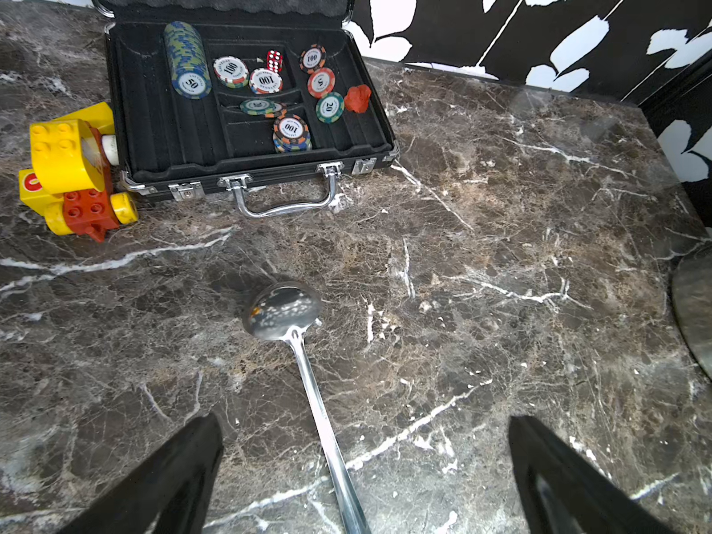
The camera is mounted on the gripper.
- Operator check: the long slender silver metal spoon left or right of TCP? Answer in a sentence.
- With the gripper as reference, the long slender silver metal spoon sits to the left.
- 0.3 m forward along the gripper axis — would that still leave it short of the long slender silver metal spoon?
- no
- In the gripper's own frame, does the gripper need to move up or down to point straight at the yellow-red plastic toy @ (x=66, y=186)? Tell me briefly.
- It's up.
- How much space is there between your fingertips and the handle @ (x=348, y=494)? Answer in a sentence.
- The Euclidean distance from the gripper fingertips to the handle @ (x=348, y=494) is 0.217 m.
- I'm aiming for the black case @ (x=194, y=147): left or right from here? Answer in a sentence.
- To bring the tool in line with the black case, nudge it left.
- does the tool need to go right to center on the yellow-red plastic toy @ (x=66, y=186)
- no
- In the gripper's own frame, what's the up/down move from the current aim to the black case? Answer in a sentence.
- In tool coordinates, the vertical delta from the gripper's pointing axis to the black case is 0.043 m up.
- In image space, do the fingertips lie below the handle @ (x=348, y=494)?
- No.
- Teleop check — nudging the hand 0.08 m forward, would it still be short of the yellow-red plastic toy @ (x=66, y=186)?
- yes
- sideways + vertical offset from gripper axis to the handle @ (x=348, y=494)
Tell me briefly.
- You'd move 0.013 m left and 0.200 m down.
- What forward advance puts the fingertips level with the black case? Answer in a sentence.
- Projected onto the approach axis, the distance from the fingertips to the black case comes to 0.274 m.
